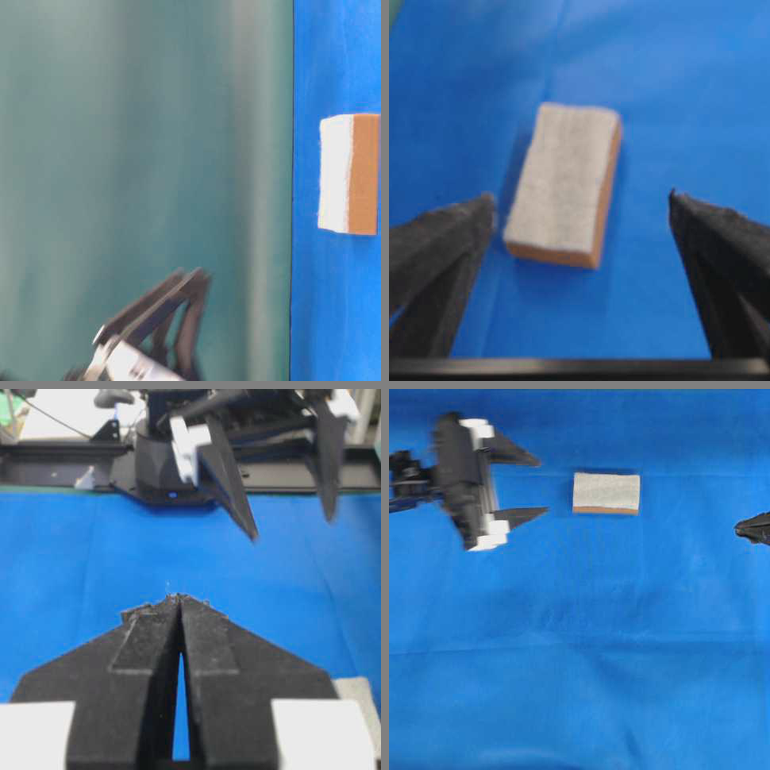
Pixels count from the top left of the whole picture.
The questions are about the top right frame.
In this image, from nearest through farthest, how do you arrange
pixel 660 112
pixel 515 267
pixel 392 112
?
pixel 515 267 < pixel 660 112 < pixel 392 112

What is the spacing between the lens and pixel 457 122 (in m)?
0.39

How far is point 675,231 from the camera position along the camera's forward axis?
0.16 meters

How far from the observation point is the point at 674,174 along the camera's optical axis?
13.35 inches

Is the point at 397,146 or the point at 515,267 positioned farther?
the point at 397,146

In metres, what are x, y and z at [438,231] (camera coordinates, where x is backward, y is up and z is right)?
(-0.122, -0.010, -0.034)

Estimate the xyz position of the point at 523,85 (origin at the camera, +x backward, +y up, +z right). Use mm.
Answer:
(-399, 83, -44)

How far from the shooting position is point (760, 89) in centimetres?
35.8

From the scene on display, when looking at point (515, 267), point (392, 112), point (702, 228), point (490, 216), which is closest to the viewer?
point (702, 228)

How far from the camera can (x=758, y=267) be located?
0.324ft

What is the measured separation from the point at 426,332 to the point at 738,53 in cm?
32.6

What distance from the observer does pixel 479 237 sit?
152 mm

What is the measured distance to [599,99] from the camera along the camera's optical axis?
0.38m

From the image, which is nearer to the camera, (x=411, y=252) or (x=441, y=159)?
(x=411, y=252)

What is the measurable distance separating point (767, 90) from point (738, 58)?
3.6cm

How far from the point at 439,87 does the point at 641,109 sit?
168 millimetres

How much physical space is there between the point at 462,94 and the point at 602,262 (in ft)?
0.61

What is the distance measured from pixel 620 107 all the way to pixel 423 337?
27.5cm

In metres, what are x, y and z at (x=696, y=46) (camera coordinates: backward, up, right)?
(-0.387, 0.110, 0.090)

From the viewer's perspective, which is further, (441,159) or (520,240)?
(441,159)

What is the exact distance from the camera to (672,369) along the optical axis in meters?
0.08

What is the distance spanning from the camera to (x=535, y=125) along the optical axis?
344 mm
